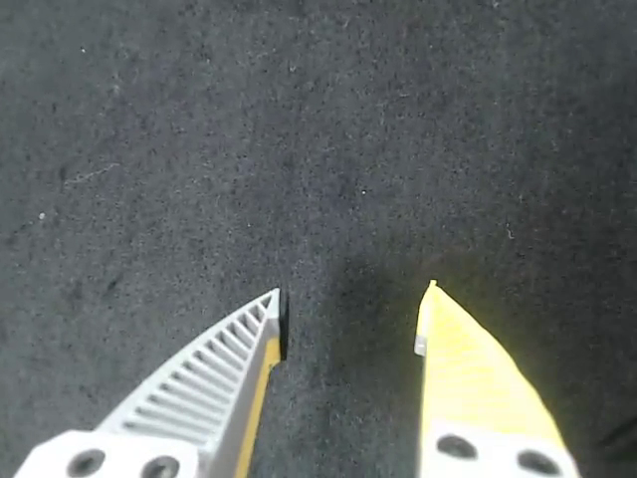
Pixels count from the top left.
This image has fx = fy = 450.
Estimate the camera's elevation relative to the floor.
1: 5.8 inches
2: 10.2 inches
1

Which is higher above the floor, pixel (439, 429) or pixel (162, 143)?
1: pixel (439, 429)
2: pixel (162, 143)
1

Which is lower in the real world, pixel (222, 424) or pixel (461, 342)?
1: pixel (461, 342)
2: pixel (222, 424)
1

